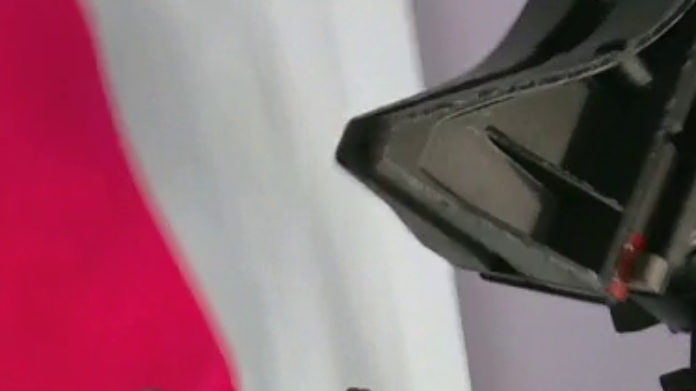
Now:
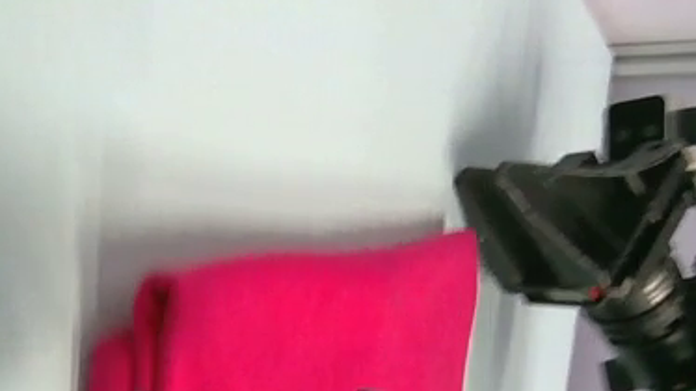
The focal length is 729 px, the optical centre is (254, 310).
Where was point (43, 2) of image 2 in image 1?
out of view
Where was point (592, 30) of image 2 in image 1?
out of view
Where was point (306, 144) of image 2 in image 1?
out of view
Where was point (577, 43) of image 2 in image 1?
out of view
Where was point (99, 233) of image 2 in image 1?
out of view
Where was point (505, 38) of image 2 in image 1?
out of view
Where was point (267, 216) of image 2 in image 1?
out of view
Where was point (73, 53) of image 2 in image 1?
out of view
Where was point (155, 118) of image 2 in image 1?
out of view
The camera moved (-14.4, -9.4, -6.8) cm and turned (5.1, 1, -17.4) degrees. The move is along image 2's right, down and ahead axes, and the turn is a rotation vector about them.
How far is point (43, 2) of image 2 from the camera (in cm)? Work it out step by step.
Match in image 1: out of view, so can't triangulate
Depth: about 14.0 cm
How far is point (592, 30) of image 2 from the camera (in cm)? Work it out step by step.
Match in image 1: out of view, so can't triangulate
Depth: about 59.1 cm
